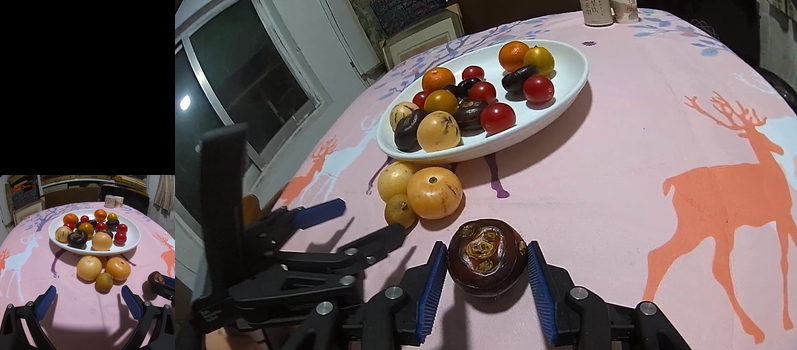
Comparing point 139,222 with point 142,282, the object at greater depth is point 139,222.
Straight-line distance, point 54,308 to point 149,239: 33.1 cm.
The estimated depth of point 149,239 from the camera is 22.3 cm.
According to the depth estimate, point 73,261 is 16.8 cm from the camera.
